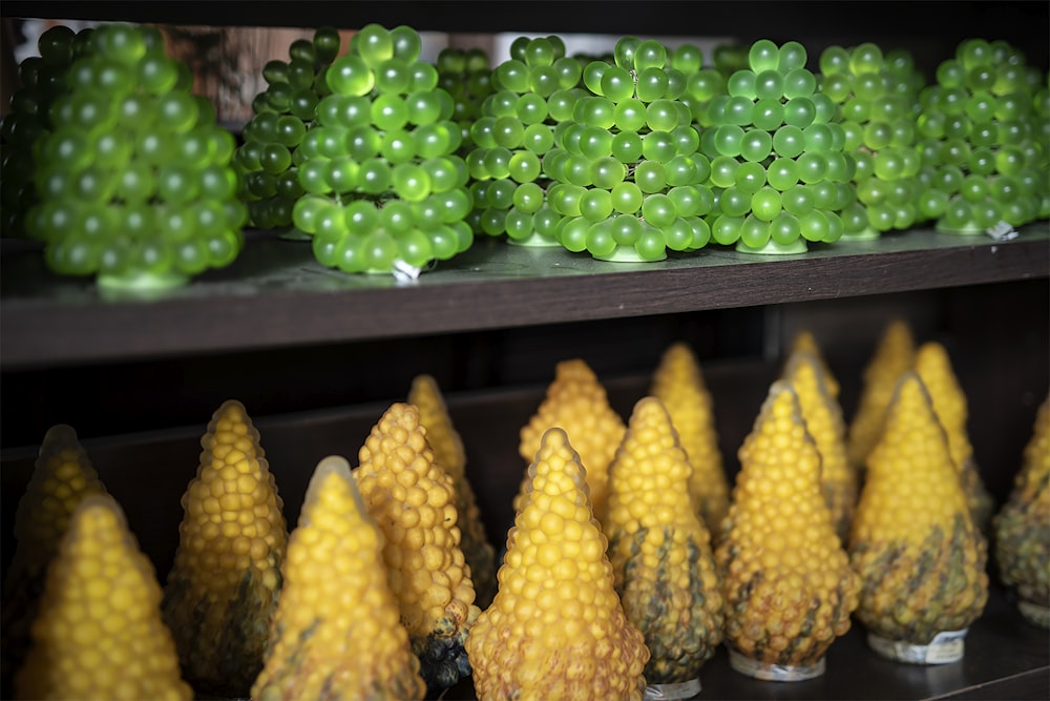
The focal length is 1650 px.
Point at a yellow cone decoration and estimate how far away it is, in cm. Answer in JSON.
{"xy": [663, 550], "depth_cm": 98.7}
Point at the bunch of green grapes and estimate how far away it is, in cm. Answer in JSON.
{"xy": [133, 168], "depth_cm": 80.1}
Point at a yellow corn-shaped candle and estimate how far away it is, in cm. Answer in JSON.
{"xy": [782, 548], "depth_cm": 101.4}
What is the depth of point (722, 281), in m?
0.914
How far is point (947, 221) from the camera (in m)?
1.076
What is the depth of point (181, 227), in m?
0.805
